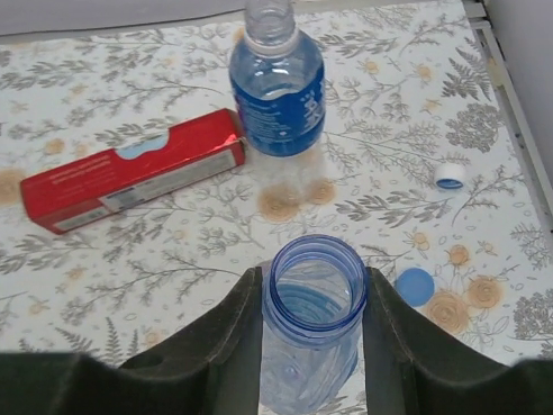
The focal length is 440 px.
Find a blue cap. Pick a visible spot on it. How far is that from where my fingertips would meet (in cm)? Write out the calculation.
Where the fingertips would meet: pixel (316, 280), depth ~ 14.9 cm
Blue cap: pixel (414, 285), depth ~ 39.4 cm
Ahead = object depth - fingertip depth = 39.4 - 14.9 = 24.5 cm
Right of the fingertips ~ 8.5 cm
Down from the fingertips ~ 3.6 cm
Total distance = sqrt(ahead**2 + right**2 + down**2) = sqrt(24.5**2 + 8.5**2 + 3.6**2) = 26.2 cm
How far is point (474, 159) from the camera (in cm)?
44.3
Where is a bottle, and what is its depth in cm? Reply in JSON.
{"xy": [277, 61], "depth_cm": 25.5}
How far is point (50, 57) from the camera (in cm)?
47.6
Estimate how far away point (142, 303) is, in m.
0.383
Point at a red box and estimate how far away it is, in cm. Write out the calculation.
Pixel: (69, 196)
Edges: (125, 147), (144, 200)
Apparent span = sqrt((144 - 125)**2 + (200 - 147)**2) = 56 px
True span ~ 5.1 cm
Depth = focal length * true span / apparent span = 440 * 5.1 / 56 = 40.1 cm
